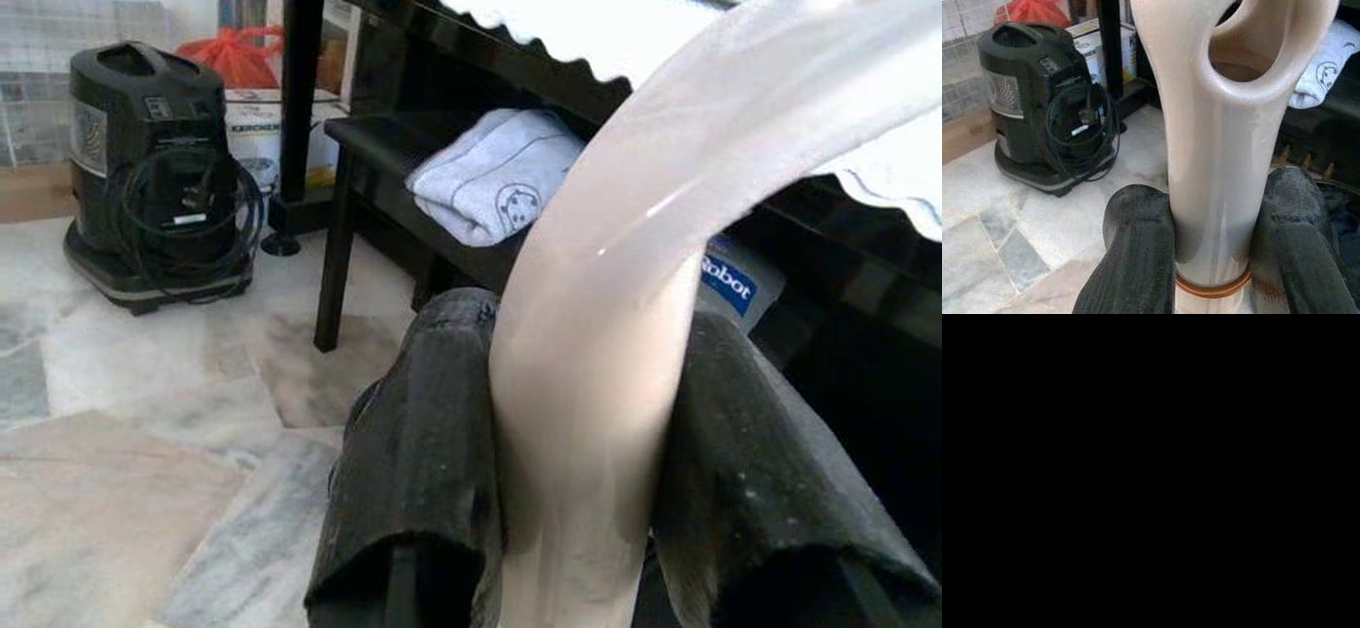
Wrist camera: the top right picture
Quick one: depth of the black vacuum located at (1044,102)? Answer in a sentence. Its depth is about 95.2 cm.
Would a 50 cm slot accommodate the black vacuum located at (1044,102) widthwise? yes
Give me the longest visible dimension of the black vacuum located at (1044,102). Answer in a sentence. That's around 46.3 cm.
